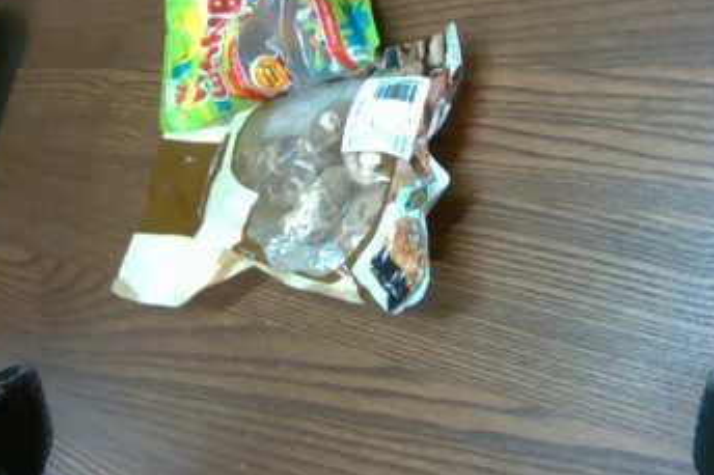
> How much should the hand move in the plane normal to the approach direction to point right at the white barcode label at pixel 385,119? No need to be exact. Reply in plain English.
It's 1 centimeter to the right and 6 centimeters down in the gripper's frame.
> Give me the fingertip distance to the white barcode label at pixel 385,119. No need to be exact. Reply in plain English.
Distance is 26 centimeters.
